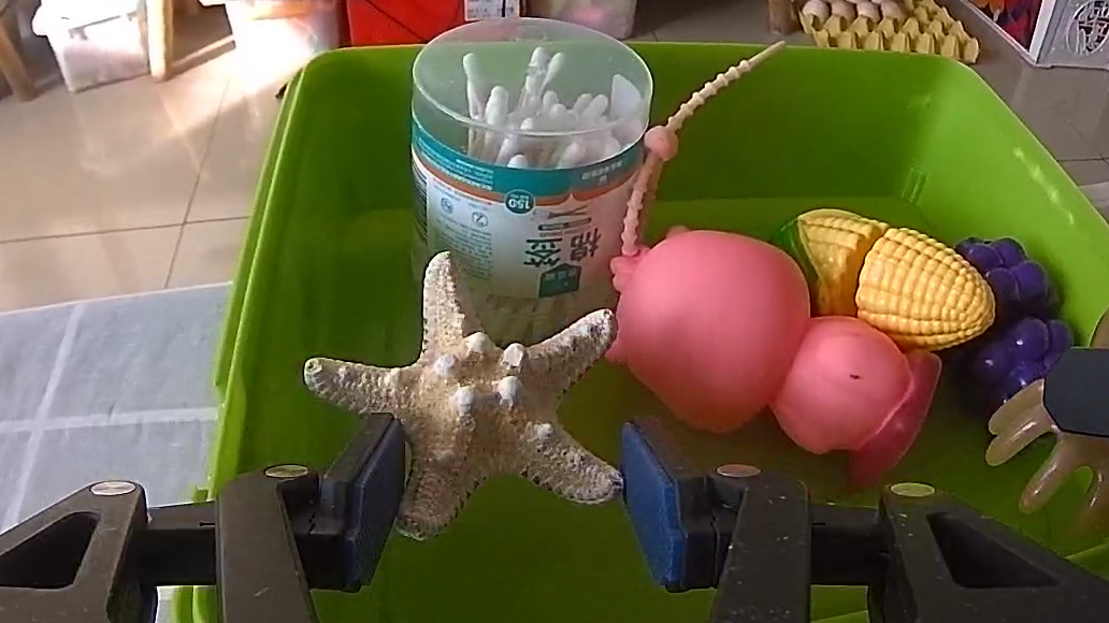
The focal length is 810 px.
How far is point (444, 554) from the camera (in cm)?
19.6
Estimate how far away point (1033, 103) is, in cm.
102.0
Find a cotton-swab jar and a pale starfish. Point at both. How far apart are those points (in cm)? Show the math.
Cotton-swab jar: pixel (529, 115), depth ≈ 20.5 cm
Pale starfish: pixel (475, 410), depth ≈ 15.7 cm
Gap across the image ≈ 6.7 cm
Depth gap = 20.5 - 15.7 = 4.8 cm
Total distance = sqrt(gap across the image^2 + depth gap^2) = sqrt(6.7^2 + 4.8^2) = 8.2 cm
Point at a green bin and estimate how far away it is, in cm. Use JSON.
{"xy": [905, 140], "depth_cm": 29.6}
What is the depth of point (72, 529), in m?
0.08
